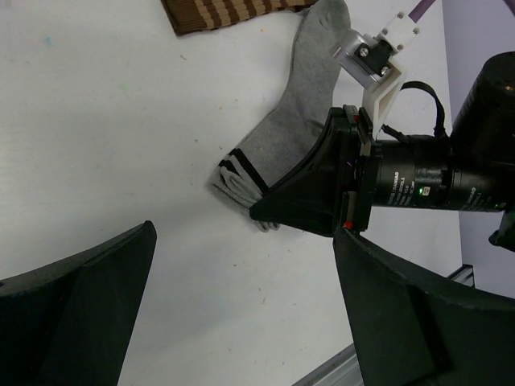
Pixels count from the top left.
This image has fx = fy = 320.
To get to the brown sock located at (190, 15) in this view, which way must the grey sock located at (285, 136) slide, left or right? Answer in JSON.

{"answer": "left"}

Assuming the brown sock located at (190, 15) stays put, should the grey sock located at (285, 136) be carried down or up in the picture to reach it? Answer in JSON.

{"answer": "up"}

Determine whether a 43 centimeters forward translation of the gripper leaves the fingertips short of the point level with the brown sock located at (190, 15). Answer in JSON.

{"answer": false}

